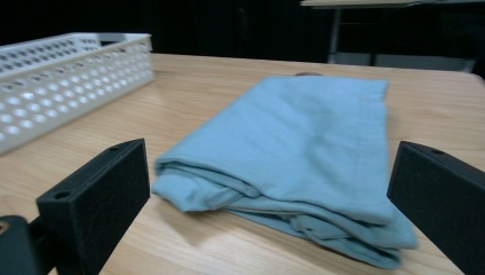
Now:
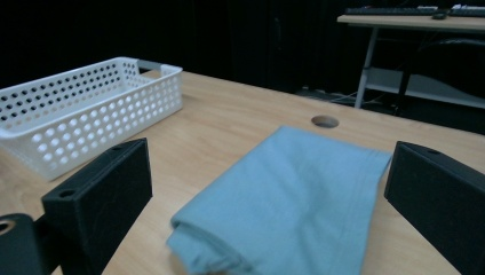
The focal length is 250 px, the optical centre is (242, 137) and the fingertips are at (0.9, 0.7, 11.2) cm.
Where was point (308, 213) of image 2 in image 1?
[314, 136]
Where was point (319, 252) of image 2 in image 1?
[337, 164]
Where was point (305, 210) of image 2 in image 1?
[311, 134]
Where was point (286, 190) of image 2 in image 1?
[285, 121]
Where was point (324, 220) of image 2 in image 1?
[335, 137]
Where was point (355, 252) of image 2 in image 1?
[378, 156]
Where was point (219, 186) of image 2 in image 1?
[207, 126]
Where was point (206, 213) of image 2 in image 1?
[198, 149]
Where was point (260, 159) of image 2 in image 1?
[250, 101]
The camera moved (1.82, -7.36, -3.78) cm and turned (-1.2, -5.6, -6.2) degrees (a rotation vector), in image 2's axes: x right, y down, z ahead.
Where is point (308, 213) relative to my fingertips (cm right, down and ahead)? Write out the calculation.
Match in image 1: (314, 136)
Lens distortion: small
Without the rotation = (314, 136) rotated by (1.2, 5.6, 6.2) degrees = (341, 140)
Shift in y = 140 - 213 = -73 px
Pixels from centre = 140 - 137 = 3 px
Depth = (focal length * move down - pixels from centre * move ahead) / shift = (250 * (-7.36) - 3 * (-3.78)) / (-73) = (-1840 - (-11.34)) / (-73) = -1828.66 / (-73) = 25.1 cm
Right of the camera = (x - centre x) * depth / focal length = (308 - 242) * 25.1 / 250 = 6.6 cm
Down from the camera = (y - centre y) * depth / focal length = (213 - 137) * 25.1 / 250 = 7.6 cm
From the fingertips = (right, down, depth) - fingertips = (6.6, 7.6, 25.1) - (0.9, 0.7, 11.2) = (5.7, 6.9, 13.9) cm
Would closing now pinch that exact spot? no
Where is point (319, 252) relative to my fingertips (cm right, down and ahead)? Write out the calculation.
Match in image 1: (337, 164)
Lens distortion: small
Without the rotation = (337, 164) rotated by (1.2, 5.6, 6.2) degrees = (362, 172)
Shift in y = 172 - 252 = -80 px
Pixels from centre = 172 - 137 = 35 px
Depth = (focal length * move down - pixels from centre * move ahead) / shift = (250 * (-7.36) - 35 * (-3.78)) / (-80) = (-1840 - (-132.3)) / (-80) = -1707.7 / (-80) = 21.3 cm
Right of the camera ~ 6.7 cm
Down from the camera ~ 10.0 cm
From the fingertips = (right, down, depth) - fingertips = (6.7, 10.0, 21.3) - (0.9, 0.7, 11.2) = (5.8, 9.3, 10.1) cm
Would closing now pinch that exact spot? no
